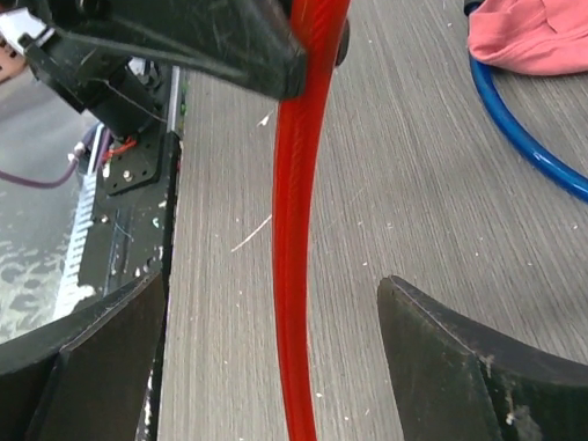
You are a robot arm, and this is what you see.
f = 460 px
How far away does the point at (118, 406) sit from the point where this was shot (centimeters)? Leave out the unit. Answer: 10.6
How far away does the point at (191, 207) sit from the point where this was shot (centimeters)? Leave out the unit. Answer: 43.3
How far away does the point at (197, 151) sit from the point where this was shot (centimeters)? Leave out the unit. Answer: 47.4
